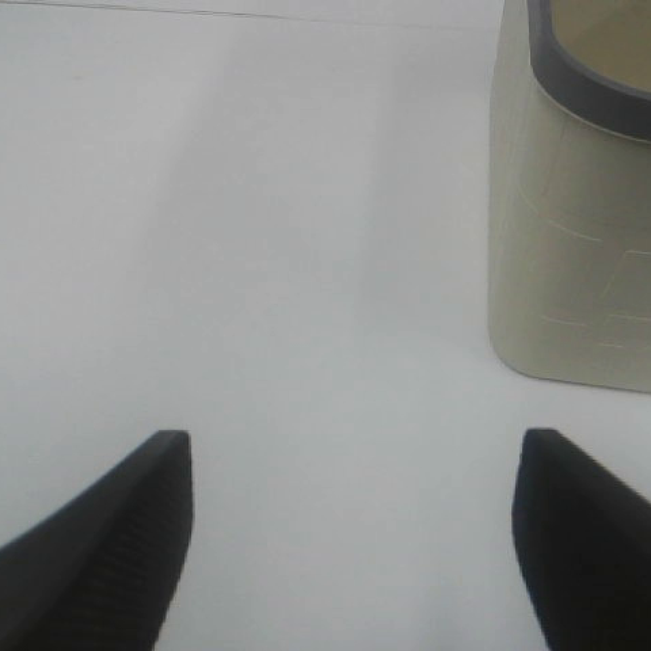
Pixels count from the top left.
How far in front of the tool tip does the beige bin located at [639, 223] sit along the tool axis, ignoring sideways offset? 20.2 cm
Identify whether the beige bin located at [639, 223] is left or right of the gripper in the image. Right
